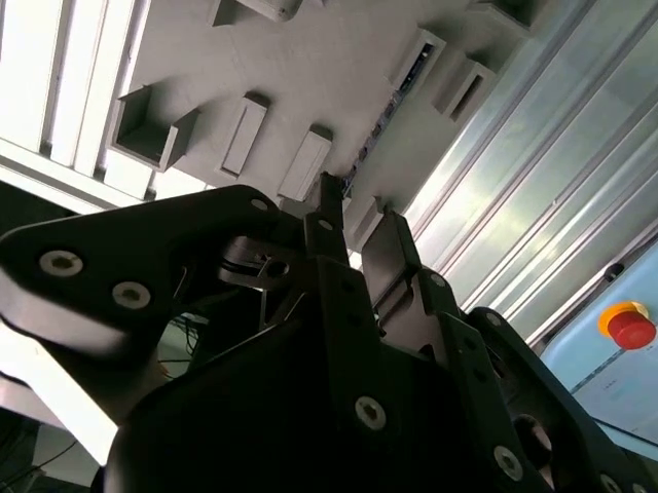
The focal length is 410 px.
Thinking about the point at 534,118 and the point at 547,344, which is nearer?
the point at 534,118

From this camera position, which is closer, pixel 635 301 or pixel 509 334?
pixel 509 334

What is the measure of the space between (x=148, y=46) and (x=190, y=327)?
3.467 ft

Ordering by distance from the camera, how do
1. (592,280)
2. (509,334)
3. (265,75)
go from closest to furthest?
1. (509,334)
2. (265,75)
3. (592,280)

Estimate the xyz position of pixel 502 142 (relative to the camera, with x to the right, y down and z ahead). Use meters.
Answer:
(0.121, -0.070, 0.280)

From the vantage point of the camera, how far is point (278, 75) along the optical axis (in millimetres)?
258

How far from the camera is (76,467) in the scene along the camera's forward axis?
1669 millimetres

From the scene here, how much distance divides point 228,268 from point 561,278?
320 mm

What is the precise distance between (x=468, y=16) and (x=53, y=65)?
10.44 inches

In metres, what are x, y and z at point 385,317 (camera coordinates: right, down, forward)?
(0.018, 0.024, 0.130)

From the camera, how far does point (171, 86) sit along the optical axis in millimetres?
264

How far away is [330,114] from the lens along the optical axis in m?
0.270

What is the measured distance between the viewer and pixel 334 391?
67mm

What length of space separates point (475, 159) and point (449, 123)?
35 mm

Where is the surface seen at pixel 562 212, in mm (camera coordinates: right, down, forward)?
(178, -24, 306)

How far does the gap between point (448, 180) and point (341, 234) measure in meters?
0.199

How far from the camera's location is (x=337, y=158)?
0.285 meters

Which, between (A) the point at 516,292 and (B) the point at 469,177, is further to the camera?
(A) the point at 516,292

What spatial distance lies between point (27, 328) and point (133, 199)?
0.897 ft

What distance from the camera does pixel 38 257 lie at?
6.8cm

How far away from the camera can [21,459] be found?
167.7 cm

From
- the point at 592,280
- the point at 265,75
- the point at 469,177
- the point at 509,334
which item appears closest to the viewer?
the point at 509,334

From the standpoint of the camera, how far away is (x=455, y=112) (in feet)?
0.826
